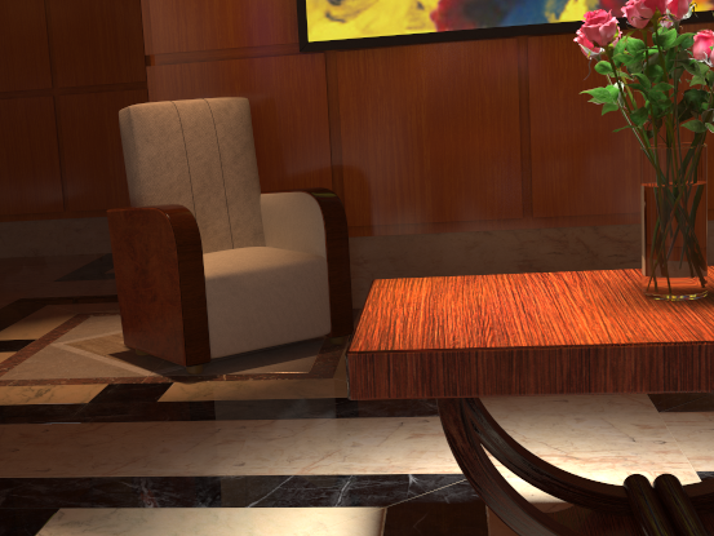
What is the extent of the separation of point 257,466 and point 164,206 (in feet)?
4.33

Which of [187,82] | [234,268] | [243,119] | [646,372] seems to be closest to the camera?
[646,372]

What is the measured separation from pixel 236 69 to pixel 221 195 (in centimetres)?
75

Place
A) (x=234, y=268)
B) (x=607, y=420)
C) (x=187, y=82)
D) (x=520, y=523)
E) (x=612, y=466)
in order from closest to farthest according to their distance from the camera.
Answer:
(x=520, y=523), (x=612, y=466), (x=607, y=420), (x=234, y=268), (x=187, y=82)

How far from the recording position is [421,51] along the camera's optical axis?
16.0ft

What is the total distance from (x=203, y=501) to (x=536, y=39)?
2.78 m

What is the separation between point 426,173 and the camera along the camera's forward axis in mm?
4948

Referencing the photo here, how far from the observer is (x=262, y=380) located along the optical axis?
12.8 feet

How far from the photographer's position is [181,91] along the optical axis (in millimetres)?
4971

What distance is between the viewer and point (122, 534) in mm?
2580

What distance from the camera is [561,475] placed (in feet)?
8.13

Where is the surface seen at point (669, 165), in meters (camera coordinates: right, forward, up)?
(0.57, 2.18, 0.19)

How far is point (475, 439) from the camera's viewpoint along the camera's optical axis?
2.12 meters

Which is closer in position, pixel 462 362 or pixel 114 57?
pixel 462 362

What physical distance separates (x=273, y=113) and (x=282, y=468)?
230 cm

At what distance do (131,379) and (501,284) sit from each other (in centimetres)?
193

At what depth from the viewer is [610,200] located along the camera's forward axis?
4.91m

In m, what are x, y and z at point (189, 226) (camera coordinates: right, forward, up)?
(-0.58, 3.94, 0.14)

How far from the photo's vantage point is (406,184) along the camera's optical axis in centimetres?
496

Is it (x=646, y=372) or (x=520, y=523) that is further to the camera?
(x=520, y=523)

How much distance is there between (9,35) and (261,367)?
4065 mm

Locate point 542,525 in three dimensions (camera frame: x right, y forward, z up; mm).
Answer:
(333, 2104, -464)

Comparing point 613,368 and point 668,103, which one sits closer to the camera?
point 613,368
